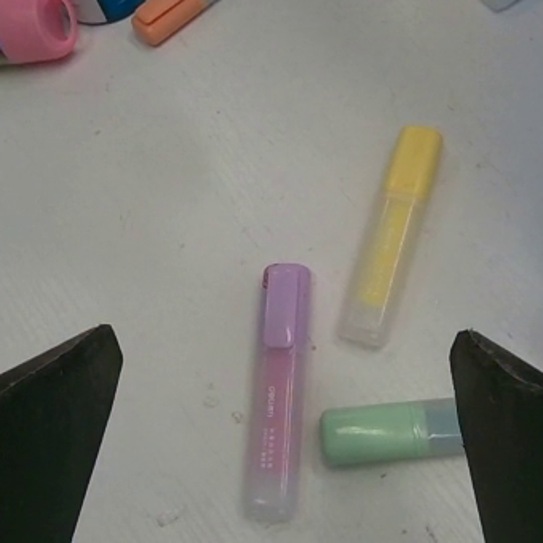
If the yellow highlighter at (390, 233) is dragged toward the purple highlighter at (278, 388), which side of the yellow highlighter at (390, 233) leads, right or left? left
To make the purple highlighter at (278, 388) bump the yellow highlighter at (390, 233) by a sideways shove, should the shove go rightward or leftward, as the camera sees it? rightward
